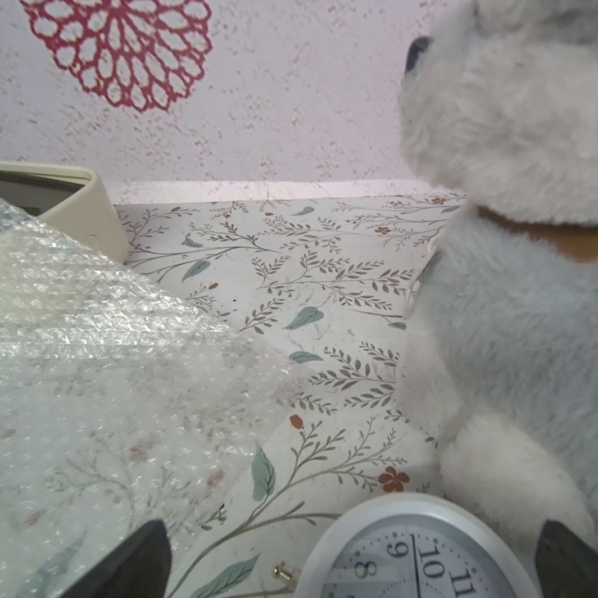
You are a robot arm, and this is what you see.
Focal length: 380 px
what's the forward distance to the white alarm clock from the fingertips along the approach axis 1.5 cm
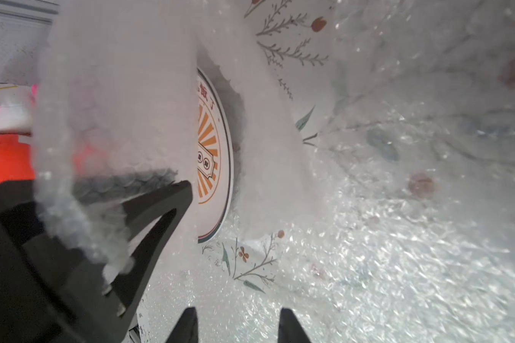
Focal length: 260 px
what's the forward distance to the bubble wrap at x=442, y=287 from the fingertips along the approach axis 2.9 cm
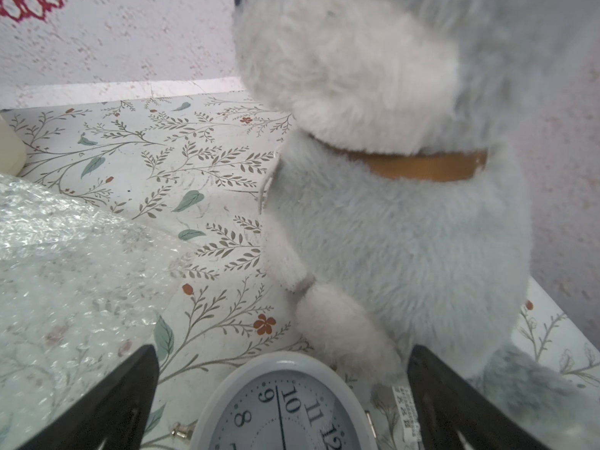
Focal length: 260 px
what's the forward distance to the white alarm clock at x=283, y=404 from the fingertips along the approach axis 1.1 cm
